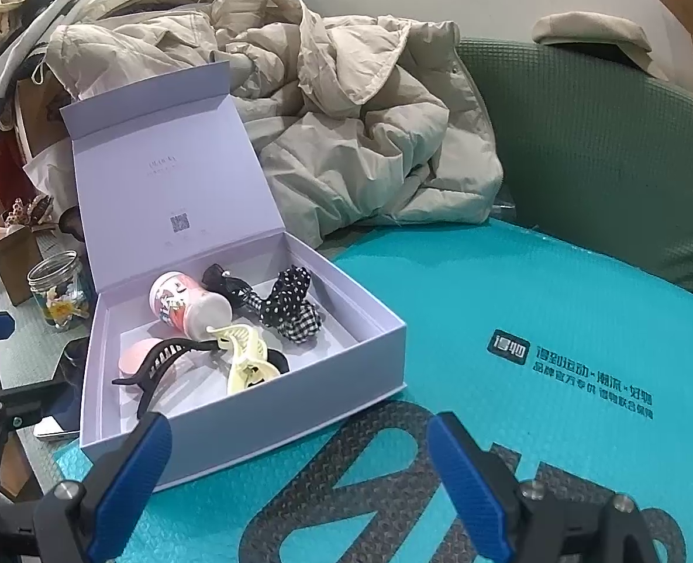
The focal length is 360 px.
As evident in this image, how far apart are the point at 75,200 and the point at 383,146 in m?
0.52

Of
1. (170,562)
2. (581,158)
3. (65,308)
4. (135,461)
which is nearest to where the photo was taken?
(135,461)

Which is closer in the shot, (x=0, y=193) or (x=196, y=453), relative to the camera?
(x=196, y=453)

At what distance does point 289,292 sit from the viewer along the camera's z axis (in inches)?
11.89

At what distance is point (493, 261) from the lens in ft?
1.47

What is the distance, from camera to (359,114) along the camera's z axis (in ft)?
1.75

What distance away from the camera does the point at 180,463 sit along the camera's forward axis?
18.6 centimetres

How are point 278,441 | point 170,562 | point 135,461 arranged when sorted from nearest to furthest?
1. point 135,461
2. point 170,562
3. point 278,441

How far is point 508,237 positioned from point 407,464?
41.2 centimetres

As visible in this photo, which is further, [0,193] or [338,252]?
[0,193]

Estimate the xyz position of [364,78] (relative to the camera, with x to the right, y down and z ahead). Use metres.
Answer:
(0.035, -0.302, 0.476)

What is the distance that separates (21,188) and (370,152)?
33.98 inches

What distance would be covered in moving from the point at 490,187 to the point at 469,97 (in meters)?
0.17

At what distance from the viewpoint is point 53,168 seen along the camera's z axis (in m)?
0.44

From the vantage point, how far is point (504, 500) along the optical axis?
0.207ft

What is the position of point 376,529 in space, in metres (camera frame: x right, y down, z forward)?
(0.023, 0.145, 0.176)

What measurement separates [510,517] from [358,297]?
9.30 inches

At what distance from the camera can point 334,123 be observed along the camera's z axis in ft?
1.57

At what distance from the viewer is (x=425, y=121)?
46.8 centimetres

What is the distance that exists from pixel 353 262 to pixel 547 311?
242mm

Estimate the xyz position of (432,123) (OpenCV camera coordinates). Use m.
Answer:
(0.128, -0.227, 0.473)

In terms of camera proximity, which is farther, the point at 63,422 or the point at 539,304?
the point at 539,304

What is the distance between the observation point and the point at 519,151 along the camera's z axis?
1.728ft
